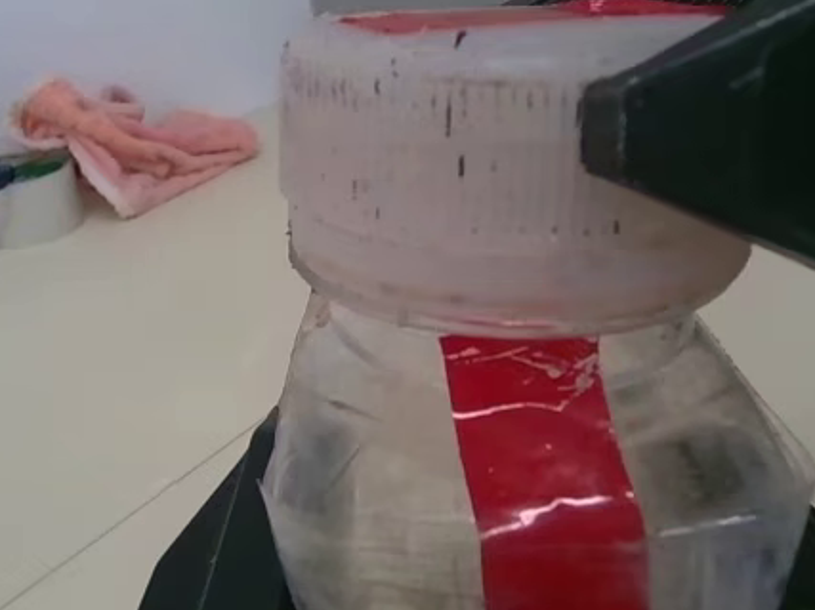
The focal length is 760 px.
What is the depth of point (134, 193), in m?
0.534
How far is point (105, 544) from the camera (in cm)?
27.4
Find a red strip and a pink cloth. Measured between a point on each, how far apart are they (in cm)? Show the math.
Red strip: pixel (558, 511), depth ≈ 5.4 cm
Pink cloth: pixel (142, 164), depth ≈ 55.3 cm
Offset across the image ≈ 25.9 cm
Depth offset = 55.3 - 5.4 = 49.9 cm
Distance = sqrt(offset across the image^2 + depth offset^2) = sqrt(25.9^2 + 49.9^2) = 56.2 cm
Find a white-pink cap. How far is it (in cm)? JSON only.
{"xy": [447, 208], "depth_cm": 5.5}
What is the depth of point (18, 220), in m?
0.490
